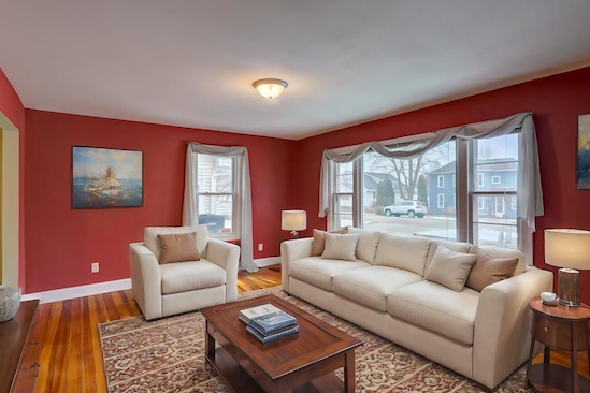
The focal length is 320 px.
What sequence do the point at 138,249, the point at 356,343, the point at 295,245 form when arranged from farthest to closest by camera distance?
the point at 295,245, the point at 138,249, the point at 356,343

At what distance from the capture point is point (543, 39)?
2.28m

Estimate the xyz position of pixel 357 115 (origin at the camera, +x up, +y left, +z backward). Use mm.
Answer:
(1112, -853, -4409)

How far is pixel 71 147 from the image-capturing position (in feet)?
13.7

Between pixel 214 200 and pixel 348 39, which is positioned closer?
pixel 348 39

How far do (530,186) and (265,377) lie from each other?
2831mm

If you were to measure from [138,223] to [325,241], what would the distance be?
2.71 meters

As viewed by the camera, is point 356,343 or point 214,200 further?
point 214,200

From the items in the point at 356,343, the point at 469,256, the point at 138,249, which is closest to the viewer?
the point at 356,343

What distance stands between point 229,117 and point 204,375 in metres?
3.21

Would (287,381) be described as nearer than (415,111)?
Yes

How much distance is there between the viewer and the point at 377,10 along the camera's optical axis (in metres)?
1.90

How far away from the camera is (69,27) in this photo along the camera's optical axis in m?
2.05

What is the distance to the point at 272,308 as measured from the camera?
2.46 m

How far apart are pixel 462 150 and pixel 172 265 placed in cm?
356

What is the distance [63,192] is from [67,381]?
105 inches

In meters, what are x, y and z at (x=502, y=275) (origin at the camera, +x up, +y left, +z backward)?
(-0.62, -1.64, -2.56)

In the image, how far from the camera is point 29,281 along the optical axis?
12.9ft

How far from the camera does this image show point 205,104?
3836 millimetres

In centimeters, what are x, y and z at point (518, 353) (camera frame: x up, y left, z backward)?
(-115, -164, -238)

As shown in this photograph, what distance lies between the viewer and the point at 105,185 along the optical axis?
4.40m

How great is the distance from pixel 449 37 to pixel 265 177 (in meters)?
4.09

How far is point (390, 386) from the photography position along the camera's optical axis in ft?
7.39
